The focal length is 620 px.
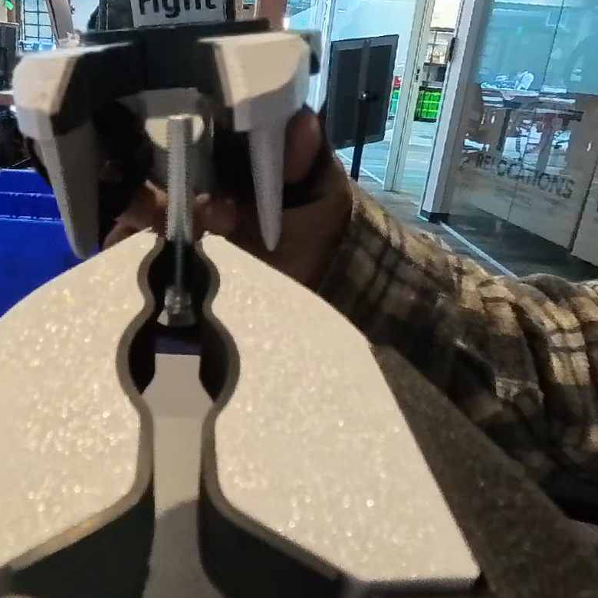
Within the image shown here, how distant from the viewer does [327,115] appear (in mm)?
1838

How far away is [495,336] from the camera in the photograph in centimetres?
32.1

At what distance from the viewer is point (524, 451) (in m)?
0.336

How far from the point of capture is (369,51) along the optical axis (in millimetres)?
1832

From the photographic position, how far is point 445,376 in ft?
1.016
